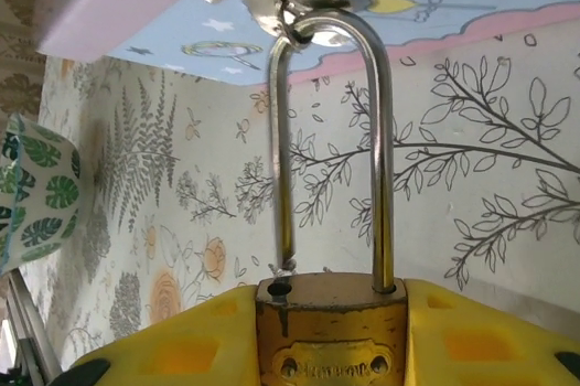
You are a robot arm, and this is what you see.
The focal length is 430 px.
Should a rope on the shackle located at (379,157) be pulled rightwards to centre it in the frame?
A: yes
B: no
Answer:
B
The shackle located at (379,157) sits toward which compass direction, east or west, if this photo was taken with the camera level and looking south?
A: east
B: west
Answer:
B
